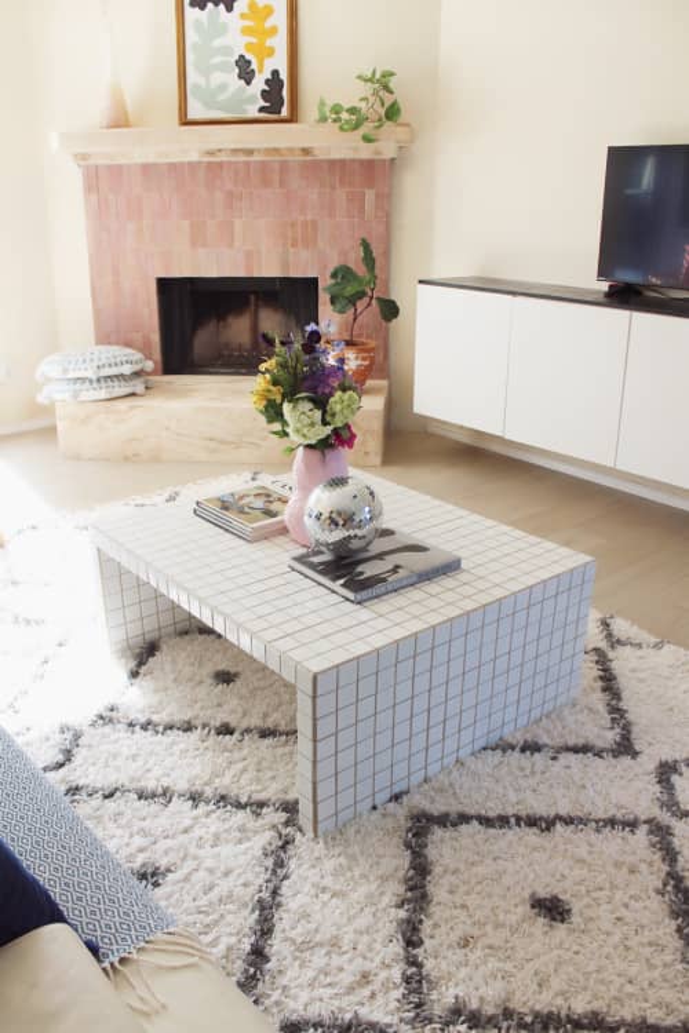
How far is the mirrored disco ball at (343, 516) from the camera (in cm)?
183.0
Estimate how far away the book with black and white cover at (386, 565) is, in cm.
186.9
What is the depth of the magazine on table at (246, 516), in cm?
217.6
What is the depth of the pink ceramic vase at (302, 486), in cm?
201.4
